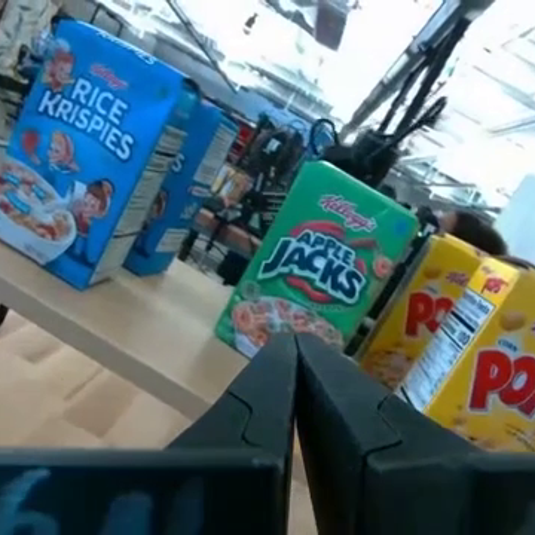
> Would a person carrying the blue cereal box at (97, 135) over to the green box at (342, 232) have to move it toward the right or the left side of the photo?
right
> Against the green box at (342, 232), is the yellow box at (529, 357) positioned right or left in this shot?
right
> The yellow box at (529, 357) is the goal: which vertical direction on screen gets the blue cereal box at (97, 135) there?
down
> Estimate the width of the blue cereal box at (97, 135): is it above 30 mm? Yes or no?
yes
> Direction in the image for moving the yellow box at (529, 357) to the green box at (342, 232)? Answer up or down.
up
